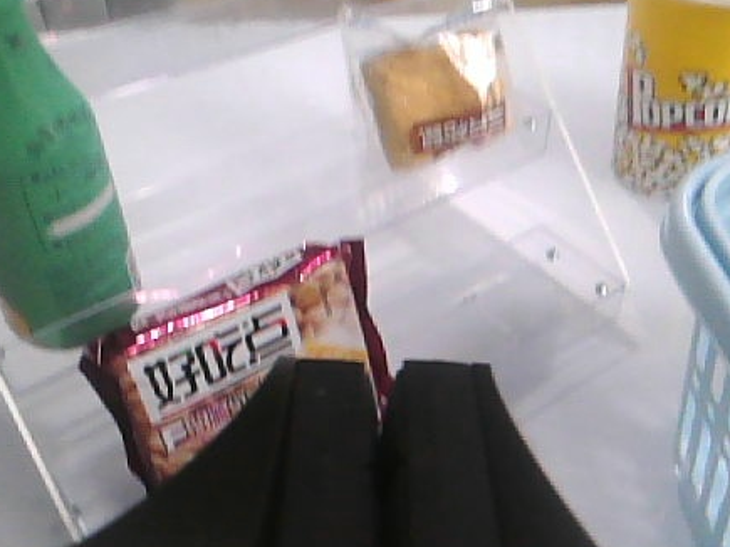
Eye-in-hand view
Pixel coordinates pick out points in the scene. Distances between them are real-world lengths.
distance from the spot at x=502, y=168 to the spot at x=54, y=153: 27 cm
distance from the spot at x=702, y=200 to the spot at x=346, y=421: 28 cm
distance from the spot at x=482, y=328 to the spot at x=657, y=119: 20 cm
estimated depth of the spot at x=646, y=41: 56 cm
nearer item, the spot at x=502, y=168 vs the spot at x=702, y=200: The spot at x=702, y=200
